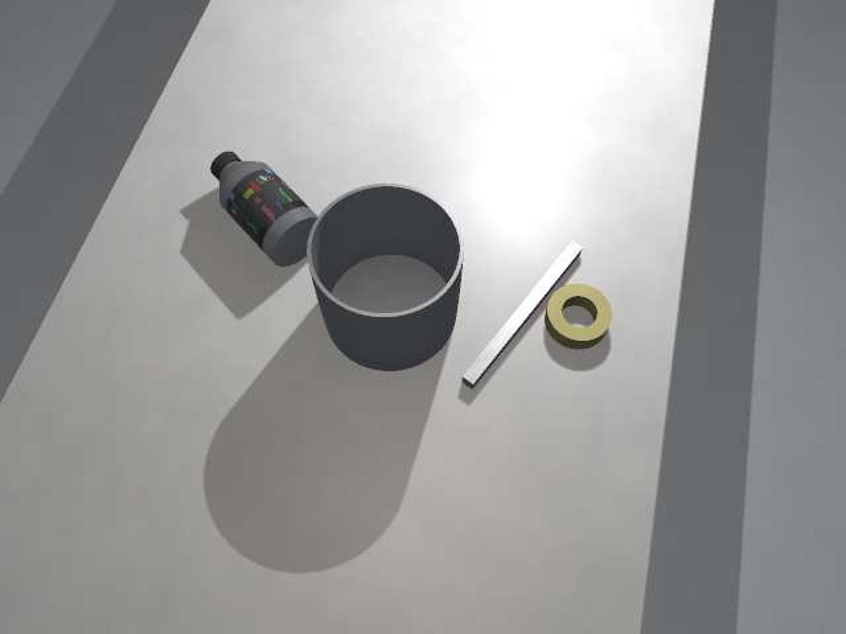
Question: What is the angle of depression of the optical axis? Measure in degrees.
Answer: ~63°

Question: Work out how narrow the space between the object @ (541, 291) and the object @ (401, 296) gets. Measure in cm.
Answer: ~3.3 cm

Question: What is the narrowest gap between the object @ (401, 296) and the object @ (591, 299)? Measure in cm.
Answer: ~8.1 cm

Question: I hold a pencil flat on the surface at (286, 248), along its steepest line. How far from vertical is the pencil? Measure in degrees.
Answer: ~0°

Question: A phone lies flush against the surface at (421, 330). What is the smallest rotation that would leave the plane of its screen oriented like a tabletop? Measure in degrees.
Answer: ~90°

